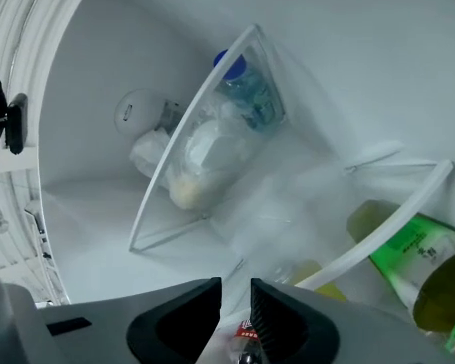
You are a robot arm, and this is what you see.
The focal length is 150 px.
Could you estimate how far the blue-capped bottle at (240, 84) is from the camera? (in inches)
Around 8.0 in.
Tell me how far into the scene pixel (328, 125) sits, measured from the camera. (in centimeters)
That's 21.4 cm.
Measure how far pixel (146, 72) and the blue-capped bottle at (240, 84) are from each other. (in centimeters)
It's about 20.4 cm.
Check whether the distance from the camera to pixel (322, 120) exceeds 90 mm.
yep
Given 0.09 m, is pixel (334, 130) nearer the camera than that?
nope
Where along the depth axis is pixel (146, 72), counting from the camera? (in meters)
The camera is 0.255 m from pixel (146, 72).
